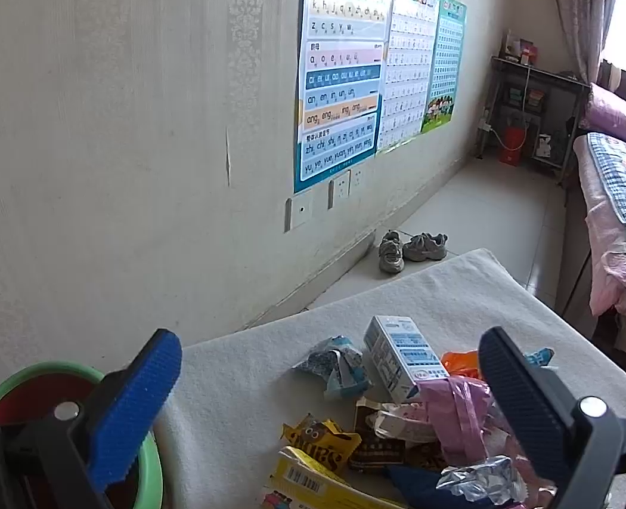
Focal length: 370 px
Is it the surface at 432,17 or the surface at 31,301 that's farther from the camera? The surface at 432,17
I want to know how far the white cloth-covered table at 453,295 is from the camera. Approx. 507 mm
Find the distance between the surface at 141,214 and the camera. Approx. 544 mm
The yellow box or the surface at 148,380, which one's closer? The surface at 148,380
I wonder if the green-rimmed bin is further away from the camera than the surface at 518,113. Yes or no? No
